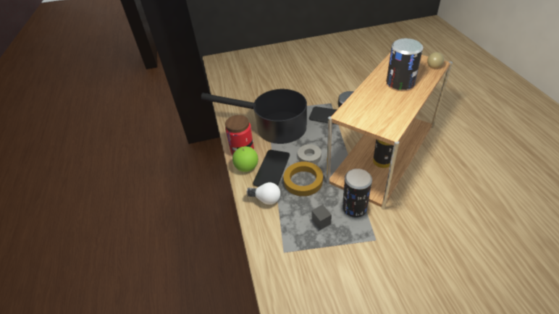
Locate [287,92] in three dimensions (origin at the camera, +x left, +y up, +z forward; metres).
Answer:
(-0.026, 0.216, 1.215)

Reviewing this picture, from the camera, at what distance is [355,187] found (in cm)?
85.8

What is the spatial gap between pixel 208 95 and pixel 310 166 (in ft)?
1.323

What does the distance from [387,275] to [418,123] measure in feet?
1.812

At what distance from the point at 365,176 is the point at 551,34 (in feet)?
2.920

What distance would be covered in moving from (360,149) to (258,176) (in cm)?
32.0

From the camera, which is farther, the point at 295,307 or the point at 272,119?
the point at 272,119

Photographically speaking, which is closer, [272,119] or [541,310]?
[541,310]

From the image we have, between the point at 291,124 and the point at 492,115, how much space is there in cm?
67.9

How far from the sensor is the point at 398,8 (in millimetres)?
1667

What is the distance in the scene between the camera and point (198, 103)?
7.757ft

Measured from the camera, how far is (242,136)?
1.063 m

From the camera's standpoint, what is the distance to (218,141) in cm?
256.9

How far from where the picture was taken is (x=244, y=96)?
136.1cm

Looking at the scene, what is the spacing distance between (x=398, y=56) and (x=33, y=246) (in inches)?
84.43

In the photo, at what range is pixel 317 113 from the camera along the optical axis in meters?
1.247

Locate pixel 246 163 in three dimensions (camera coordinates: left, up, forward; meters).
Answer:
(0.093, -0.017, 1.040)

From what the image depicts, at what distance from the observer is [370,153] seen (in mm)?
1085

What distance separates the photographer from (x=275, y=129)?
1120 millimetres

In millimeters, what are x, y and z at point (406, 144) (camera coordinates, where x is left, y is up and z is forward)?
(-389, 39, 1102)
